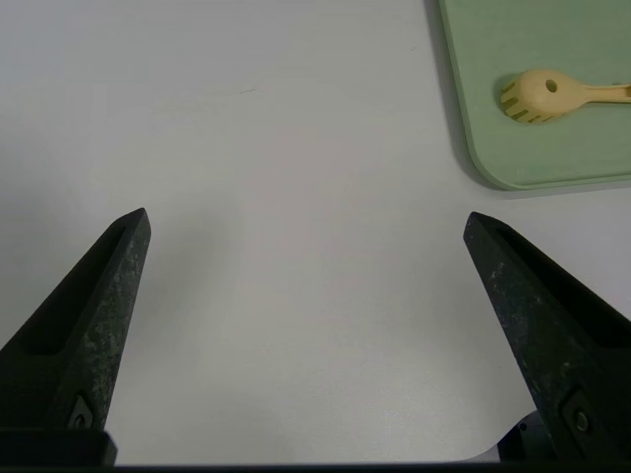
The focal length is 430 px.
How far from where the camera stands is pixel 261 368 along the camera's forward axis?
0.862 feet

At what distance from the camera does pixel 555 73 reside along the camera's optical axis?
1.011ft

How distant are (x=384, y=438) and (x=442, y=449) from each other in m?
0.04

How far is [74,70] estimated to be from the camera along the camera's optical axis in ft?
0.92

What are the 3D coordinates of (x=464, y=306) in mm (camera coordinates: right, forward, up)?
(97, 289, -46)

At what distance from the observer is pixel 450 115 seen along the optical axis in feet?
1.03

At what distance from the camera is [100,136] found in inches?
10.81

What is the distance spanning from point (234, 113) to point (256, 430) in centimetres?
20.9

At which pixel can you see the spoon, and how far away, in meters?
(571,94), 0.309 meters

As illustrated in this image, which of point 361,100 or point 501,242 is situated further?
point 361,100

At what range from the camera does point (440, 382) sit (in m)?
0.28

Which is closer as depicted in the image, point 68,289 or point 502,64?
point 68,289

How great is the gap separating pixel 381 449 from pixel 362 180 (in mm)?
173

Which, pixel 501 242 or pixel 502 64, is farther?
pixel 502 64

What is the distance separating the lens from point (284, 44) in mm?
306

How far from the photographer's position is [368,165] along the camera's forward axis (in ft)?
0.98

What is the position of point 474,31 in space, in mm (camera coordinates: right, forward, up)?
(118, 328, 153)

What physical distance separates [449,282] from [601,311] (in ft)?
0.68
